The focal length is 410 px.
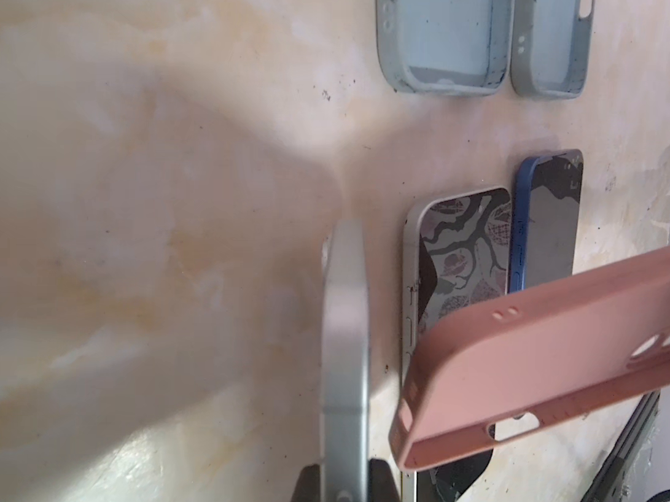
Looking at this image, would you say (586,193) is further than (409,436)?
Yes

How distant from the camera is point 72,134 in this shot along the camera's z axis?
0.278 feet

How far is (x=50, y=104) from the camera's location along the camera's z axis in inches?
3.22

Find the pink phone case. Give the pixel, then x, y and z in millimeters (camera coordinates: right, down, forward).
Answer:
(572, 337), at (79, 27, 135)

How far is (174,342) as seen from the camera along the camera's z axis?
10.5cm

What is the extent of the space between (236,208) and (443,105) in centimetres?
10.1

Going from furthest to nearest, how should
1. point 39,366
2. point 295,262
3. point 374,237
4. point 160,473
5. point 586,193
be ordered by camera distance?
point 586,193 → point 374,237 → point 295,262 → point 160,473 → point 39,366

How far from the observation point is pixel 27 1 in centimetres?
7.7

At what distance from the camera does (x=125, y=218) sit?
0.094m

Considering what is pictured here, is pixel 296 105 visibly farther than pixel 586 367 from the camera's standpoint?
No

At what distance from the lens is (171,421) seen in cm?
10.7

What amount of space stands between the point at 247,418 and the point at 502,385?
0.087 m

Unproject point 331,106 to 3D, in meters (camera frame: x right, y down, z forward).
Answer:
(-0.001, -0.042, 0.129)

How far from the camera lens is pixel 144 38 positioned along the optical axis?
91 mm

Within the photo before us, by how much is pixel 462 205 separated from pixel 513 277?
0.078 metres

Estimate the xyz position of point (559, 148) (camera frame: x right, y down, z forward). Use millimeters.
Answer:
(138, -59, 253)

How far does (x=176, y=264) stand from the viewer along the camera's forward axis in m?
0.103

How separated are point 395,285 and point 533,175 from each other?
0.332 ft
